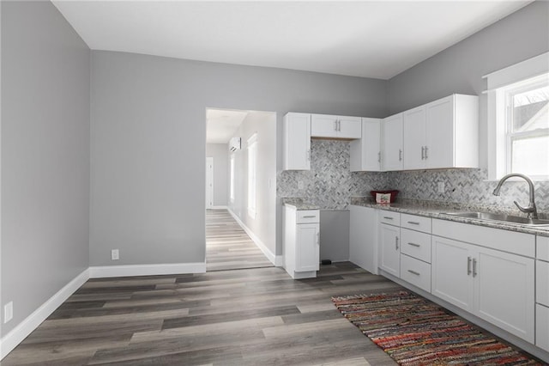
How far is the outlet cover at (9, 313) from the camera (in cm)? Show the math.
Edges: (8, 302), (8, 322)
Actual size ≈ 13.9 cm
Size in pixels = 322 - 302 = 20 px
Focal length ≈ 290 px
Depth = focal length × actual size / size in pixels = 290 × 13.9 / 20 = 201.6 cm
